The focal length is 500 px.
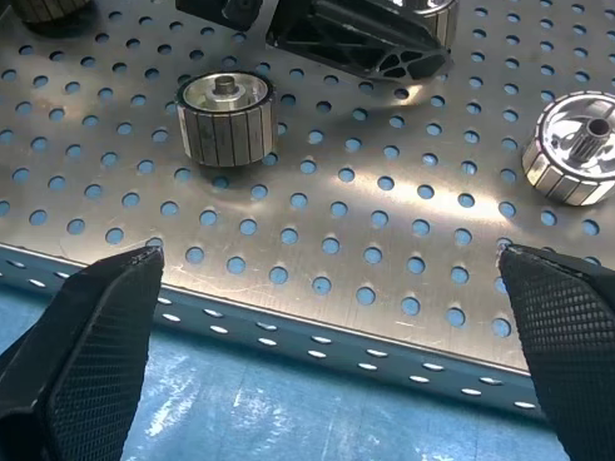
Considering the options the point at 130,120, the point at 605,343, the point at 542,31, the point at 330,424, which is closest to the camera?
the point at 605,343

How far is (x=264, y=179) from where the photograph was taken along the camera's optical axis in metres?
0.192

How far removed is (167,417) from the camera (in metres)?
0.156

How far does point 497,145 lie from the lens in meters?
0.209

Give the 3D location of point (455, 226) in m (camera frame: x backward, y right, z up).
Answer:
(-0.190, 0.055, 0.002)

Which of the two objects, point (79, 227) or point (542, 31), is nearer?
point (79, 227)

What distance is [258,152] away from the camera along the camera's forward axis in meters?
0.178

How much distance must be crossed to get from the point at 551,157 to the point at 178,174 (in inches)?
5.52

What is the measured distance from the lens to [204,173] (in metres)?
0.191

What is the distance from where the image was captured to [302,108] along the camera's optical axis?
209 millimetres

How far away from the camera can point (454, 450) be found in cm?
16.1

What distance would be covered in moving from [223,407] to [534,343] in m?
0.100

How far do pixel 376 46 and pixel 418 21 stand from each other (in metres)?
0.022

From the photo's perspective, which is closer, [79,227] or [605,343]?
[605,343]

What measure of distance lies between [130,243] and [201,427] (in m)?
0.067

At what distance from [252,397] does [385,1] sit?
147 millimetres

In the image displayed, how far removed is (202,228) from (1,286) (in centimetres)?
7.2

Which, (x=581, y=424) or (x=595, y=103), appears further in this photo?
(x=595, y=103)

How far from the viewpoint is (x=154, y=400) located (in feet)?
0.513

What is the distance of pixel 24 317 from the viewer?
16.4cm

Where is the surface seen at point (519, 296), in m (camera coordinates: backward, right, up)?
(-0.100, 0.041, -0.013)

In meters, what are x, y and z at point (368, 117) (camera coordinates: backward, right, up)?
(-0.210, 0.026, 0.048)

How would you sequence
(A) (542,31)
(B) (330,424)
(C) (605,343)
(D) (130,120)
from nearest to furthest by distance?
(C) (605,343) → (B) (330,424) → (D) (130,120) → (A) (542,31)
